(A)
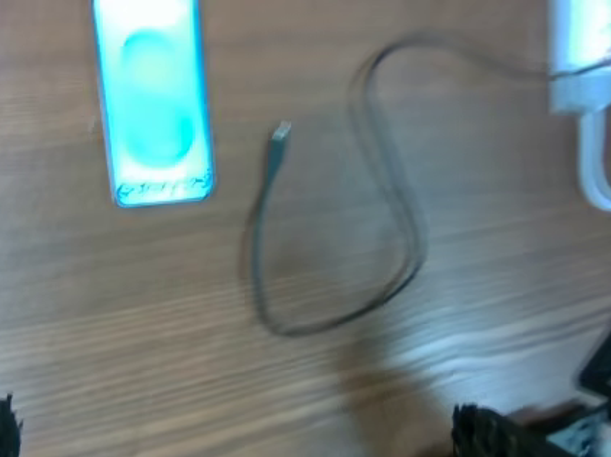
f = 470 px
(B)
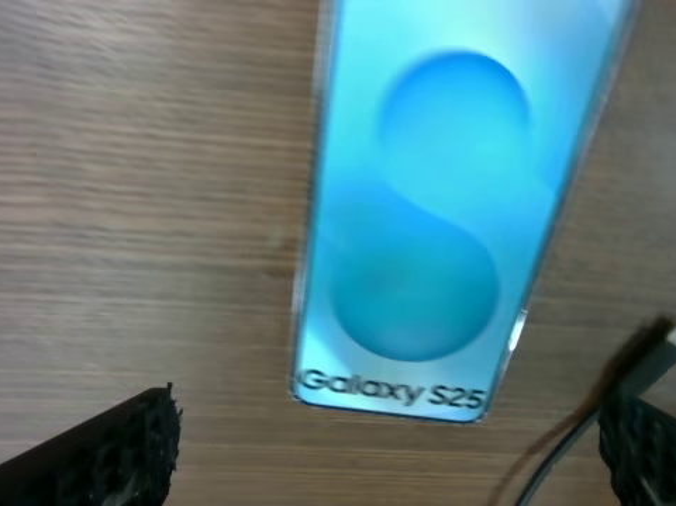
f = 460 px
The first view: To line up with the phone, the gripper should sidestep left.
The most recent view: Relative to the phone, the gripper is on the left.
